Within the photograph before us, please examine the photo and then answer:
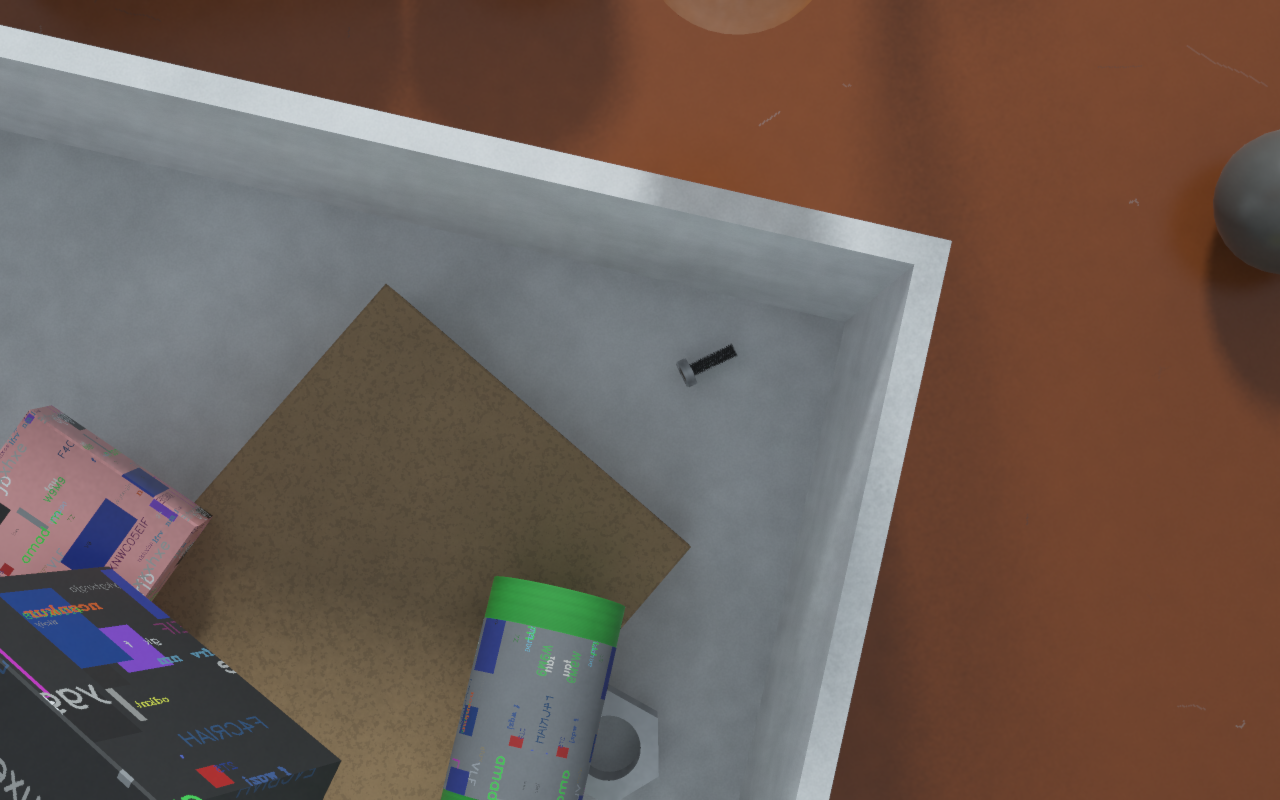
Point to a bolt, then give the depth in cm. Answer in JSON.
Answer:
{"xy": [704, 364], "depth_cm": 65.1}

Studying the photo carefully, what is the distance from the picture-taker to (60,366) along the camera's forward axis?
65.9cm

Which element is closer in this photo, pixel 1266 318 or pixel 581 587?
pixel 581 587

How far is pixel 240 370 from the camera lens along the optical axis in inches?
25.94

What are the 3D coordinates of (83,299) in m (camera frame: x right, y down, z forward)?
(-0.225, -0.041, 0.660)

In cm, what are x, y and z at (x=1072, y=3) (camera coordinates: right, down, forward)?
(17.8, -16.3, 67.0)

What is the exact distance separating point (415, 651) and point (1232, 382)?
1.126ft

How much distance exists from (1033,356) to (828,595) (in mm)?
193

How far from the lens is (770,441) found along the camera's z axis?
657 mm

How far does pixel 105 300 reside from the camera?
660mm

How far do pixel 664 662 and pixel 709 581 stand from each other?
0.121ft

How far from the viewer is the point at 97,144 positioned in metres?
0.642

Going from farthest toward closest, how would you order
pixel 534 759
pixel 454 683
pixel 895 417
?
pixel 454 683 → pixel 534 759 → pixel 895 417

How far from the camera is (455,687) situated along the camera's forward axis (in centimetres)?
60.8

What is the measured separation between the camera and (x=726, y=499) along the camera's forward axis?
65.6cm

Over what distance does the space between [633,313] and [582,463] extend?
3.07 inches

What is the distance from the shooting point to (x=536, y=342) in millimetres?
659
